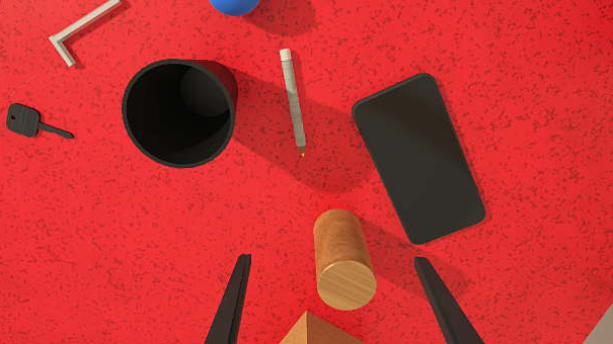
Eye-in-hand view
| the cylinder left-right relation to gripper | Right. |
| the phone forward offset from the fingertips along the gripper's pointing direction | 18.9 cm. |
| the cup distance from fingertips | 21.3 cm. |
| wrist cam up-down from the tool axis to the pen | Up: 1.2 cm. |
| Gripper-view vertical move to the cylinder | Down. |
| fingers to the key seen at (29, 121) forward along the approach axis | 19.4 cm. |
| Cam view up-or-down from the gripper's centerline for the hex key seen at (81, 25) | Up. |
